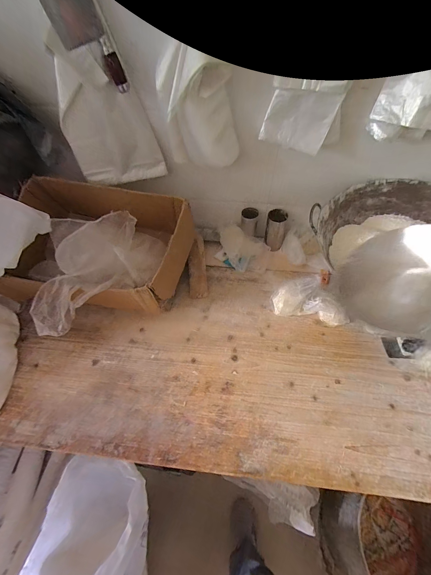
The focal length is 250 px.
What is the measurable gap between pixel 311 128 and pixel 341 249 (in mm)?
351

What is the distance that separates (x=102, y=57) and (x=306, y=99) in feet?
1.727

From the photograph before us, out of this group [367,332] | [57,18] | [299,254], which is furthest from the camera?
[299,254]

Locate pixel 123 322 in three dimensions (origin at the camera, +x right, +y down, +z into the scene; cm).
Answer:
(-30.7, 11.6, 85.2)

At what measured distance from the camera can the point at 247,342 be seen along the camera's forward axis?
2.641ft

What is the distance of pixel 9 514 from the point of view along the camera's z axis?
2.877 ft

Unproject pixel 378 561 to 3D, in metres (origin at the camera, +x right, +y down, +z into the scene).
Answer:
(0.640, 1.074, 0.998)

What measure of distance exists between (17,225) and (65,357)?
0.395 m

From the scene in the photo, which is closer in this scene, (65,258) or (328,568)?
(65,258)

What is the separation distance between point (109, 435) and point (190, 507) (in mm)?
788

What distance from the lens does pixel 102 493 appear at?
0.935 meters

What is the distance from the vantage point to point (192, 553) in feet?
3.439

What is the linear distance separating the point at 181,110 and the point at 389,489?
3.521 feet

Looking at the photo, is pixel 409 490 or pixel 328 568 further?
pixel 328 568

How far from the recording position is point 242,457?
2.085ft

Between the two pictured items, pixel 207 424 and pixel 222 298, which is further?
pixel 222 298

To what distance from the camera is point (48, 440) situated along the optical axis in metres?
0.665

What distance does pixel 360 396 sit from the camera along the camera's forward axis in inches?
28.08

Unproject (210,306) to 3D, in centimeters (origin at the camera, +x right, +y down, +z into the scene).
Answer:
(-1.9, 6.7, 88.3)

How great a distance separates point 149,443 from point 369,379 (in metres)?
0.633

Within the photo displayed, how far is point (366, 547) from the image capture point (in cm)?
102.7

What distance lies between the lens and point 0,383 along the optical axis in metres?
0.700

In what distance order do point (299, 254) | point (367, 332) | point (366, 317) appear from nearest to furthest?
point (366, 317) → point (367, 332) → point (299, 254)
